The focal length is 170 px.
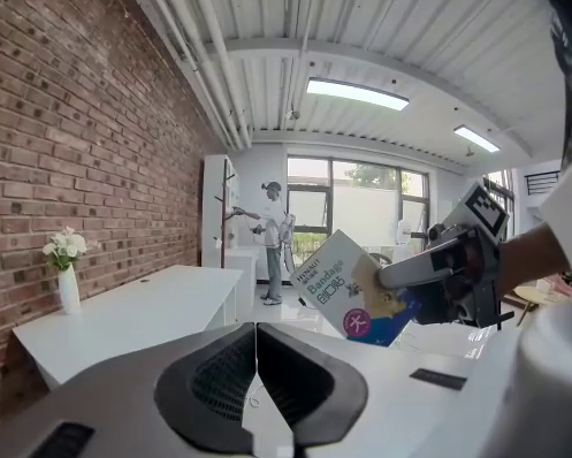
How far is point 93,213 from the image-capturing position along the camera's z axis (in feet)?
1.66

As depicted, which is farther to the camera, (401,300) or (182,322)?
(182,322)

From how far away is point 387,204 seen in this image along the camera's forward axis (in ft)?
12.21

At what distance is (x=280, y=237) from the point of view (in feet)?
8.12

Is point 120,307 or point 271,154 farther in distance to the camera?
point 271,154

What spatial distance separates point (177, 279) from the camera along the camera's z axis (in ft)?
3.12

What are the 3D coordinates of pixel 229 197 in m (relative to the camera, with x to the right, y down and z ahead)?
(-0.698, -0.407, 2.095)

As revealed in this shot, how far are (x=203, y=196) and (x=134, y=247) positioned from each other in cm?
111.6

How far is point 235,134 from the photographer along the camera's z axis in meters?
2.44

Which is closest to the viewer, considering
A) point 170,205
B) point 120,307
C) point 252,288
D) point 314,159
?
point 120,307

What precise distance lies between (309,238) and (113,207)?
3189 millimetres

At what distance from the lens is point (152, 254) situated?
3.235 ft

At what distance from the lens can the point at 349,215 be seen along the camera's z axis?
361.3 cm

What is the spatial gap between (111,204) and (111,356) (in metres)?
0.75

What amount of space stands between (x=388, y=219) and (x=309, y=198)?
73.28 inches

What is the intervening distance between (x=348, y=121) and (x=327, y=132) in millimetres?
507

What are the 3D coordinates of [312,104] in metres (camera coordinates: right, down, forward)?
(0.445, -1.849, 2.342)

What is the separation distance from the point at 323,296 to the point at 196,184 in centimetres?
194.9

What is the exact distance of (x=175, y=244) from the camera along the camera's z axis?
52.11 inches

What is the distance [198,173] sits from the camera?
1.79 meters

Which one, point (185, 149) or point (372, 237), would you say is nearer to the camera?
point (185, 149)

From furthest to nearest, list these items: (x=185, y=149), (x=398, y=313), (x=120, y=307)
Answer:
(x=185, y=149) → (x=120, y=307) → (x=398, y=313)

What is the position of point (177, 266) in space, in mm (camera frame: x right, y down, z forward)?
(-896, 308, 1254)
